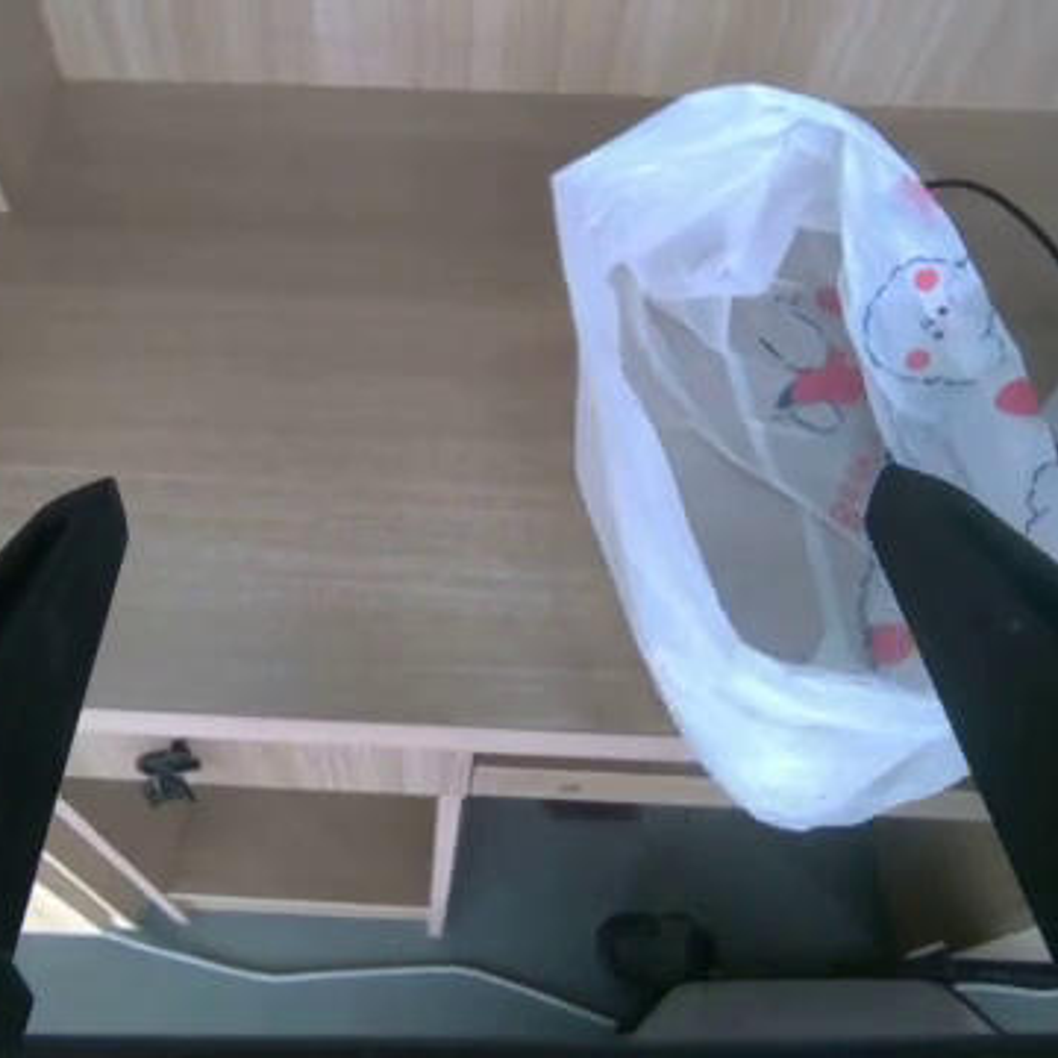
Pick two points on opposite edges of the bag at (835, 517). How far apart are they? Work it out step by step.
True size ≈ 33.6 cm
Edge pixels: (679, 98), (939, 792)
Apparent size = sqrt((939 - 679)^2 + (792 - 98)^2) = 741 px
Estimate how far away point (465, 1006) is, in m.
1.03
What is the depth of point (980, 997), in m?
1.02
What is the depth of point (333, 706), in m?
0.44
